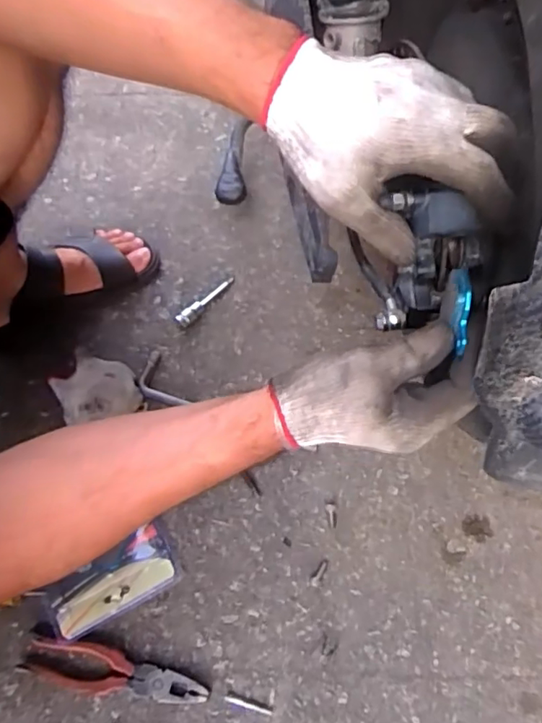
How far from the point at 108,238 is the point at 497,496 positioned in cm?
60.1

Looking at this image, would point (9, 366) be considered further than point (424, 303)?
Yes

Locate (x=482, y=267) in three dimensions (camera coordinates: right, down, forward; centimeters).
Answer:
(14.0, -6.1, 34.9)

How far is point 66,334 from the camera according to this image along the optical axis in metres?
0.749

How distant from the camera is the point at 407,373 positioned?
32.8 cm

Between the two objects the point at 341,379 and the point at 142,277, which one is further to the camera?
the point at 142,277

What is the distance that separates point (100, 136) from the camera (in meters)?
0.906

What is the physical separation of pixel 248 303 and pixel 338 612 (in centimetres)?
39.9

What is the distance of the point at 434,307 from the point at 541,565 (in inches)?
15.40

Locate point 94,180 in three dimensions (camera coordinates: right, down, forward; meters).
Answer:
(-0.269, -0.277, 0.863)

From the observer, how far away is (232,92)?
1.032 ft

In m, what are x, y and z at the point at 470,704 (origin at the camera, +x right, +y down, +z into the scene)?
(0.204, 0.350, 0.530)

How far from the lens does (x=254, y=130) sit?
0.894m

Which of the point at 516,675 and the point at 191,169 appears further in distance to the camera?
the point at 191,169

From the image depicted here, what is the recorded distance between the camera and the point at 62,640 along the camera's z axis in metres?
0.571

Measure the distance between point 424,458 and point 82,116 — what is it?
776mm

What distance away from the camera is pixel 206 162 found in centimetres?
86.3

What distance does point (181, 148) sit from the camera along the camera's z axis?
883 mm

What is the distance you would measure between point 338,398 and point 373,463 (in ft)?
1.100

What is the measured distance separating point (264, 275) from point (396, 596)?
440mm

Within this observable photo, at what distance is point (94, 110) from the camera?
3.076 ft

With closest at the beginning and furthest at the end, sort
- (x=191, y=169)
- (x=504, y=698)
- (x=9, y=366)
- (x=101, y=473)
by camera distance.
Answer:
1. (x=101, y=473)
2. (x=504, y=698)
3. (x=9, y=366)
4. (x=191, y=169)

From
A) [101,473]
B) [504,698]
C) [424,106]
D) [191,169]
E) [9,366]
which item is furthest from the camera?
[191,169]
